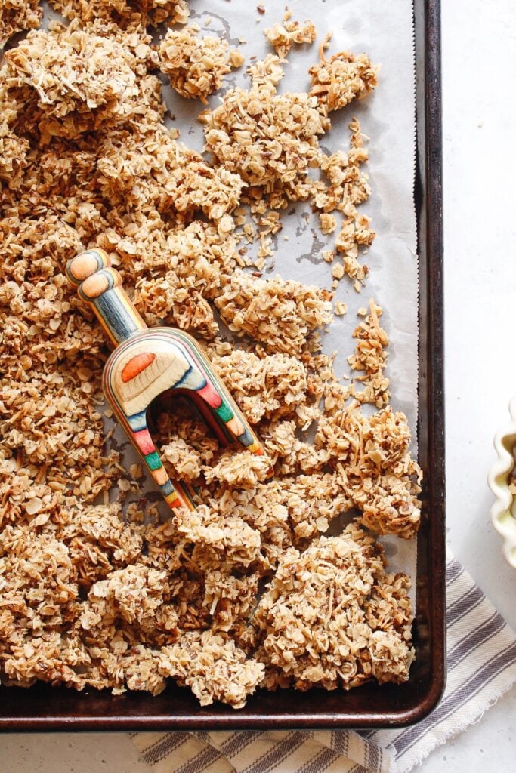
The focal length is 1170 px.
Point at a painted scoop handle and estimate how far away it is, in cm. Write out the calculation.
Position in the image: (104, 294)
Edges: (79, 253), (131, 335)
Size in the image = sqrt((131 - 79)^2 + (335 - 253)^2) = 97 px
Physical size ≈ 5.3 cm
Distance from the camera = focal length * physical size / size in the image = 1170 * 5.3 / 97 = 63.9 cm
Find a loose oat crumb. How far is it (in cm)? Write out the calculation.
Position in the image: (289, 35)
Edges: (268, 41), (315, 29)
Size in the image = sqrt((315 - 268)^2 + (41 - 29)^2) = 49 px
Physical size ≈ 2.7 cm
Distance from the camera = focal length * physical size / size in the image = 1170 * 2.7 / 49 = 64.5 cm
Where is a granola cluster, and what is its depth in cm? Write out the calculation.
Position in the image: (196, 62)
Edges: (159, 52), (240, 66)
Size in the image = sqrt((240 - 159)^2 + (66 - 52)^2) = 82 px
Physical size ≈ 4.7 cm
Distance from the camera = focal length * physical size / size in the image = 1170 * 4.7 / 82 = 67.1 cm
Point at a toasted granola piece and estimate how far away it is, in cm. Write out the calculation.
Position in the image: (333, 617)
Edges: (318, 541), (349, 688)
Size in the image = sqrt((349 - 318)^2 + (688 - 541)^2) = 150 px
Physical size ≈ 8.2 cm
Distance from the camera = focal length * physical size / size in the image = 1170 * 8.2 / 150 = 64.0 cm
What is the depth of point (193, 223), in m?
0.663
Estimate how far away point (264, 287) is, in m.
0.651
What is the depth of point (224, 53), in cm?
66.9
